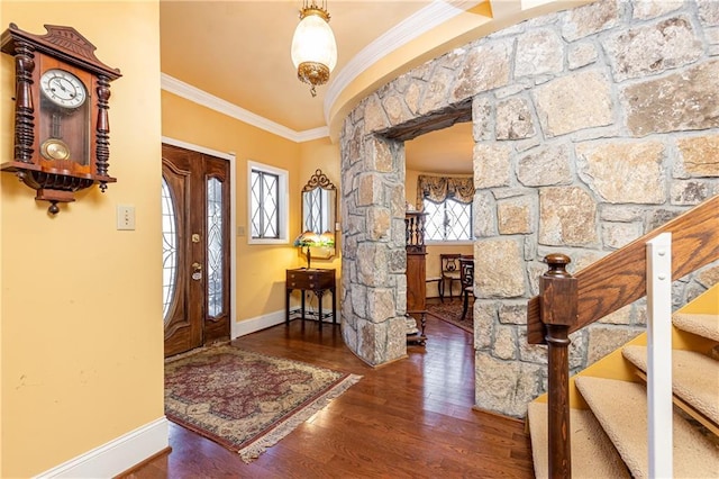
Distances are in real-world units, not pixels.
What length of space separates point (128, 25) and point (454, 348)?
11.5 ft

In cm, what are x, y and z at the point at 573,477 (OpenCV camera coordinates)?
(82, 91, 123)

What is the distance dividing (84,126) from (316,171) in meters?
3.04

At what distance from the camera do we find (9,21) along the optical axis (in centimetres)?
126

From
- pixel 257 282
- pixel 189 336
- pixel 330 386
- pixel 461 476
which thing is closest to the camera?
pixel 461 476

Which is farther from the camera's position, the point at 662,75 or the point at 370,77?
the point at 370,77

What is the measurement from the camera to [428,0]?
201 cm

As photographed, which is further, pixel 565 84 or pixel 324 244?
pixel 324 244

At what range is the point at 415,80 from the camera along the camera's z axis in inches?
94.3

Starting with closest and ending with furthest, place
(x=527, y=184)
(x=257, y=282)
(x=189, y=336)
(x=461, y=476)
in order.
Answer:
(x=461, y=476)
(x=527, y=184)
(x=189, y=336)
(x=257, y=282)

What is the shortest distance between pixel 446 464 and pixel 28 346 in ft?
6.29

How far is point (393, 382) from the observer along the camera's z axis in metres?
2.51

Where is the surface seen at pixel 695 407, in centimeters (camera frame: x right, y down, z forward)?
(111, 56, 106)

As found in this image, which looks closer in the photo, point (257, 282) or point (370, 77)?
point (370, 77)

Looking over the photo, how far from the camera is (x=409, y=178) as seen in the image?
6.11m

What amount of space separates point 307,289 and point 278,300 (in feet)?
1.71

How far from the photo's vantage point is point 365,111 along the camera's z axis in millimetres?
2873

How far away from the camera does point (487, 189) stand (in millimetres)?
2025

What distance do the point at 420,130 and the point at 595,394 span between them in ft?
7.05

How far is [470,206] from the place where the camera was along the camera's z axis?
6641mm

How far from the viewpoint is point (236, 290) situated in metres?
3.69

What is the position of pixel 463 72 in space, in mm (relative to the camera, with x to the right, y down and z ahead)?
(679, -1089, 2102)

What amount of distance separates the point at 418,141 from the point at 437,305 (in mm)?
2750
